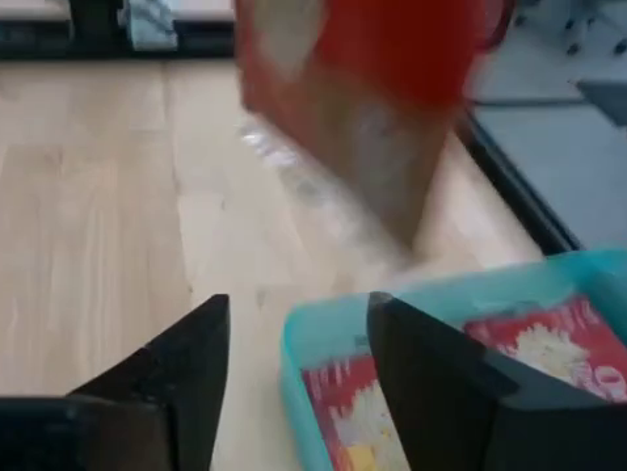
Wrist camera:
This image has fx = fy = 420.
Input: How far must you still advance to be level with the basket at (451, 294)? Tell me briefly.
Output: Approximately 14.4 centimetres.
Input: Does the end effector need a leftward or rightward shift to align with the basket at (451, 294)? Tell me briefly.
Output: Going by the photo, right.
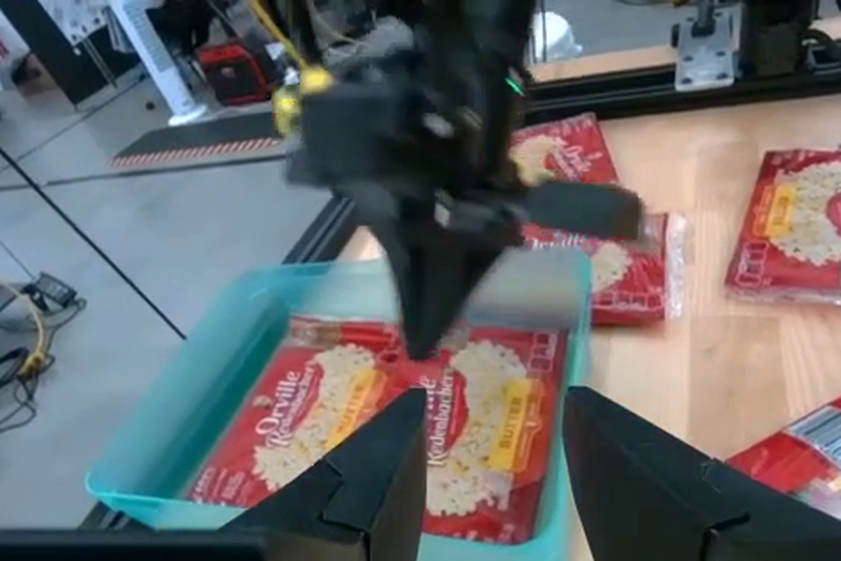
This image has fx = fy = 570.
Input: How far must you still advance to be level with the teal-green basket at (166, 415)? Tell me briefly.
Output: Approximately 21.4 centimetres.
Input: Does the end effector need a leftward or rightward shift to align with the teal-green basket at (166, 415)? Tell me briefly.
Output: Going by the photo, left.
